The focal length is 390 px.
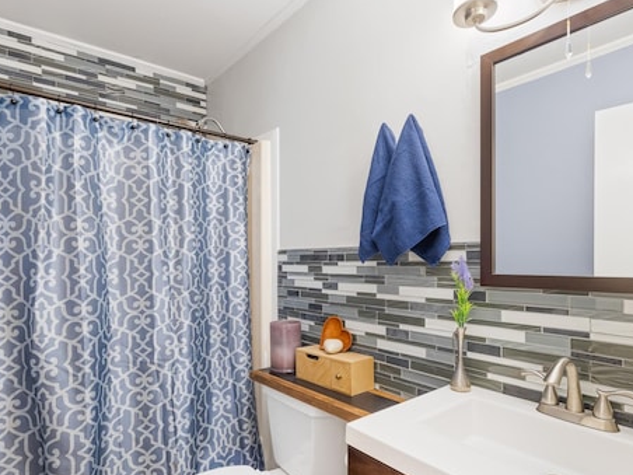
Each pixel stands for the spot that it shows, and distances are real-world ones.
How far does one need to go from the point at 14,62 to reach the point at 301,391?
2.22m

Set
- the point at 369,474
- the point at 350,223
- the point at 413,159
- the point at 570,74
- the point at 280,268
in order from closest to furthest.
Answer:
the point at 369,474
the point at 570,74
the point at 413,159
the point at 350,223
the point at 280,268

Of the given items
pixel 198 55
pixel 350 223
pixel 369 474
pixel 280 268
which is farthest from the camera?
pixel 198 55

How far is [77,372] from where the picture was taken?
4.77 ft

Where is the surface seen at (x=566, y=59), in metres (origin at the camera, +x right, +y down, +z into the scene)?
(0.65, -0.46, 1.05)

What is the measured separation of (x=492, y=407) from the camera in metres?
1.04

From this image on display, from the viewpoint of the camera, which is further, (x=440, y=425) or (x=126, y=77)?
(x=126, y=77)

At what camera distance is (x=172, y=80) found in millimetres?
2609

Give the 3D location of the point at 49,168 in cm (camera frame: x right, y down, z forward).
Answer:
(-101, -26, 150)

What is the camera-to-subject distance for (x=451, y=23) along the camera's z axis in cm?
130

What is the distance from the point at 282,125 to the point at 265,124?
172 mm

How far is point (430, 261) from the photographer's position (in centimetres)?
125

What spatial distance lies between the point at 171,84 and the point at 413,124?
192 cm

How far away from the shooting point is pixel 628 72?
943 millimetres

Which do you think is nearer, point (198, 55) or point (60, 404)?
point (60, 404)

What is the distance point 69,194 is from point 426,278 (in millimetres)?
1379

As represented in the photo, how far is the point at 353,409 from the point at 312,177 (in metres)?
1.01

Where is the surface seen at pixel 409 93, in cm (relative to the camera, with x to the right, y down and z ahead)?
(32, -50, 140)

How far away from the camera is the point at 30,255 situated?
1440mm

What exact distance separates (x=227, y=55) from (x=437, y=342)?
2.02 m

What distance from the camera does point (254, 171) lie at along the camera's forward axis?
79.9 inches

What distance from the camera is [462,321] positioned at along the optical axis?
1142 mm
